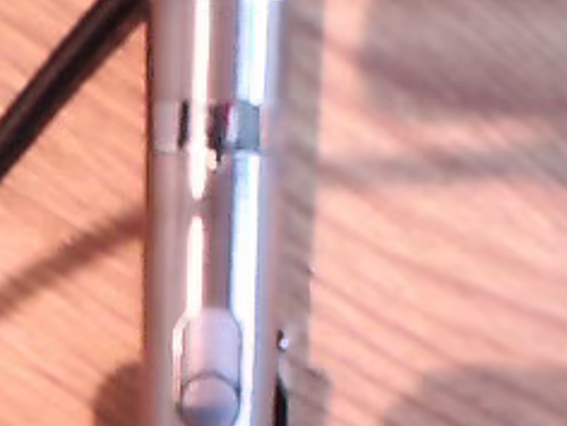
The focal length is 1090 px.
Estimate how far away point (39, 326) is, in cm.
14.5
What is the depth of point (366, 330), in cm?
13.8
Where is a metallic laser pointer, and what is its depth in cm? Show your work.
Position in the image: (219, 20)
Edge pixels: (142, 421), (269, 424)
Span in pixels = sqrt((269 - 142)**2 + (424 - 421)**2) = 127 px
True span ~ 1.5 cm
Depth = focal length * true span / span in pixels = 1090 * 1.5 / 127 = 12.9 cm
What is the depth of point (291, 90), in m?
0.134
